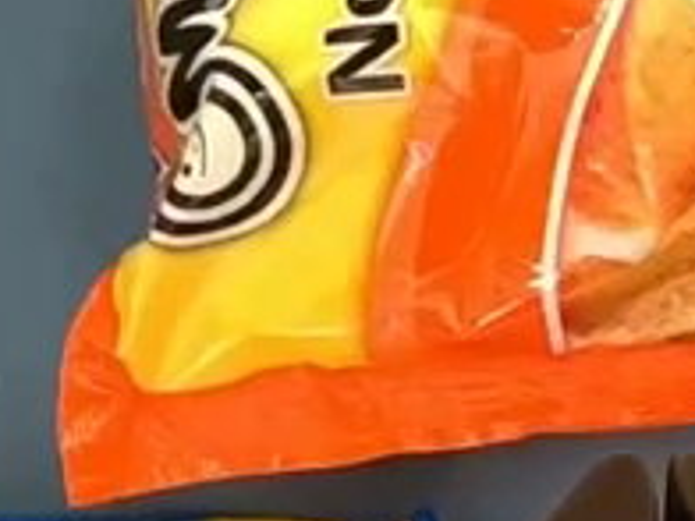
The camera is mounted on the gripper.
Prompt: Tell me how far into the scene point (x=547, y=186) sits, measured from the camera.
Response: 12.8 cm

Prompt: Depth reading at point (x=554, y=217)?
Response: 12.8 cm

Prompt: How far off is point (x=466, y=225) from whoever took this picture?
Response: 13.0 cm

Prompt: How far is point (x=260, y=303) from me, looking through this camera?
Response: 13.7 cm

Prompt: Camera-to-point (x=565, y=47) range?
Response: 12.7 cm

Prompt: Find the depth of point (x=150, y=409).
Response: 14.3 cm

